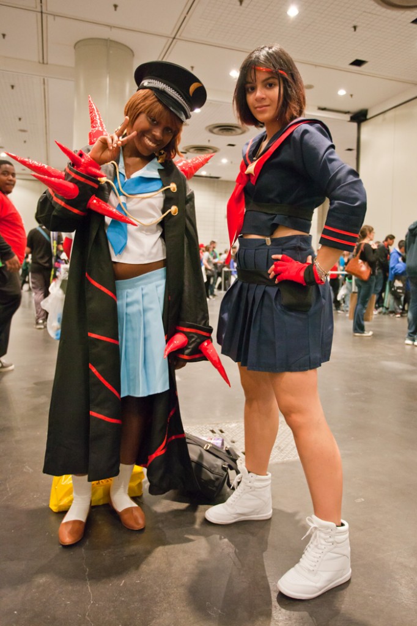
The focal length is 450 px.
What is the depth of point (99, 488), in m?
1.896
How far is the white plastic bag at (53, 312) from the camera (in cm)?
217.8
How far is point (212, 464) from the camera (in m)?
1.963
